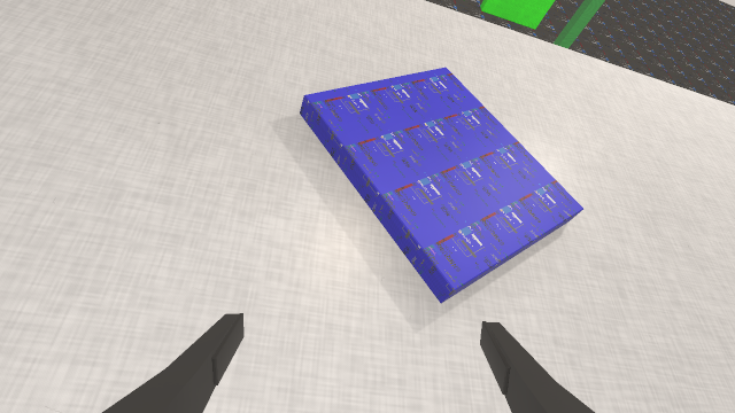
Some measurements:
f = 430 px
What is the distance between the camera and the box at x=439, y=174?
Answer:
0.361 m
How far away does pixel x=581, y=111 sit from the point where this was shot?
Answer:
0.549 m
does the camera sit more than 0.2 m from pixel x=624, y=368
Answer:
Yes
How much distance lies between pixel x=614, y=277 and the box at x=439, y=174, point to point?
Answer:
0.186 m
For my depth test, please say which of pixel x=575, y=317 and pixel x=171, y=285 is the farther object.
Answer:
Pixel x=575, y=317
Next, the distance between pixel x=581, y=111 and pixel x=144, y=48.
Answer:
0.495 m
